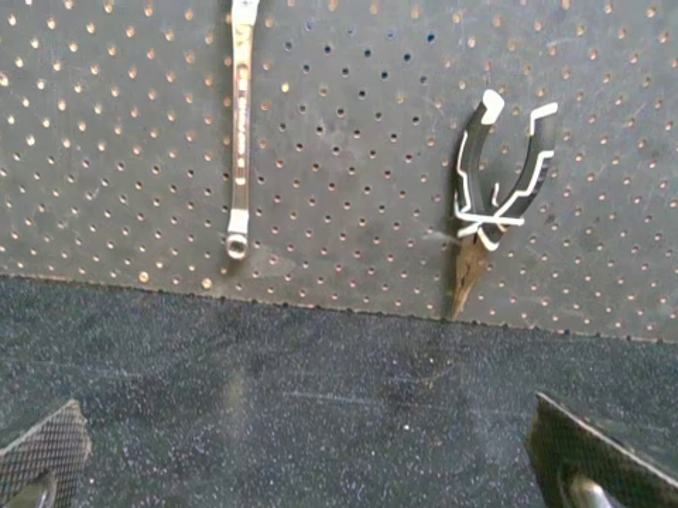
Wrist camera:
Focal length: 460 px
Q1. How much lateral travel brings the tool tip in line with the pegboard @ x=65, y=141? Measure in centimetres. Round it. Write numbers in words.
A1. Left by nineteen centimetres.

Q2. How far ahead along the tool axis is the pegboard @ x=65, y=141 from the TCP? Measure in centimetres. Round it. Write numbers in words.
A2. Twenty-six centimetres.

